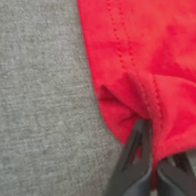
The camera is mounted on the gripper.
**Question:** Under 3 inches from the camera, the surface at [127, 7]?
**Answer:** no

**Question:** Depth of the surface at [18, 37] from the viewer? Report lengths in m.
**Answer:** It's 0.11 metres away.

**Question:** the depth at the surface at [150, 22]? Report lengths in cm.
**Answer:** It's about 12 centimetres away.

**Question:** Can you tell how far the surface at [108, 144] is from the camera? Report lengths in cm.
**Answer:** About 10 centimetres.

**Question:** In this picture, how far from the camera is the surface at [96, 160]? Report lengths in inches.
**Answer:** Roughly 4 inches from the viewpoint.

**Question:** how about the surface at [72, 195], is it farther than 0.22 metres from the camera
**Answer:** no

